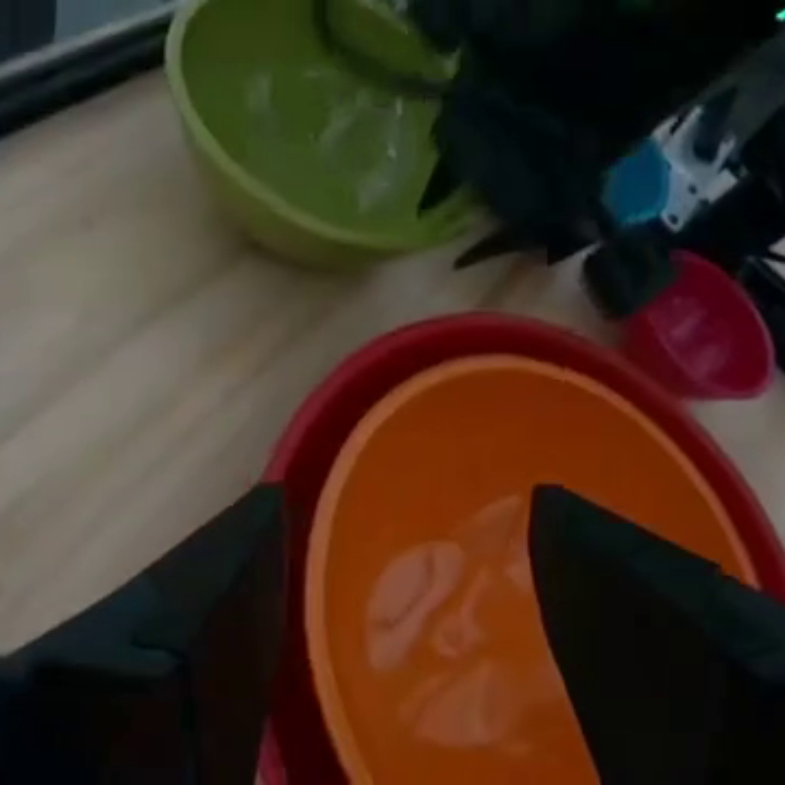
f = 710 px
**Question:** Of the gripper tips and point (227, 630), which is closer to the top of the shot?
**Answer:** the gripper tips

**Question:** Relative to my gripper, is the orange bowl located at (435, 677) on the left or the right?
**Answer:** right

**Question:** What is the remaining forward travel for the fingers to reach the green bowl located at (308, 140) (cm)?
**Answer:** 35.6 cm

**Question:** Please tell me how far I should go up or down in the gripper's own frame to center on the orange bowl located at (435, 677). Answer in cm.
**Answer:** 16.1 cm down

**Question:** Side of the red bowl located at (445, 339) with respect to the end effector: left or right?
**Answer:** right

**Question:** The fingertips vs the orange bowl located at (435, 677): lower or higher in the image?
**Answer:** higher

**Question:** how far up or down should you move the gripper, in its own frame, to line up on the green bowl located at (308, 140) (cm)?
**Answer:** 5.7 cm up

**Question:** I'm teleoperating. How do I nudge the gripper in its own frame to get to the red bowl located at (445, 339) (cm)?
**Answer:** 2.6 cm right, then 2.5 cm down, then 20.0 cm forward

